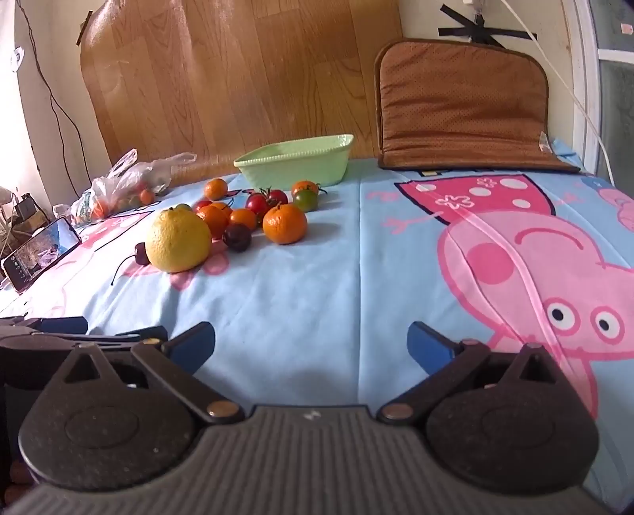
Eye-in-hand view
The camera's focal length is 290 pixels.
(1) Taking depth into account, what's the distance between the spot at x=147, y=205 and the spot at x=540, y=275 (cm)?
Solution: 62.0 cm
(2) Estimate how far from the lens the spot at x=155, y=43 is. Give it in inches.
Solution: 18.3 in
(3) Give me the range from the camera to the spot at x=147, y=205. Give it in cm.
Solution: 52.5 cm
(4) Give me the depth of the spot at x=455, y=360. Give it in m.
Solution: 0.076 m
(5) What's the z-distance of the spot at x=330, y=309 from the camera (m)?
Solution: 0.191 m
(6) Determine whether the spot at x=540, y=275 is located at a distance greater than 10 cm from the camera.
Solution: yes
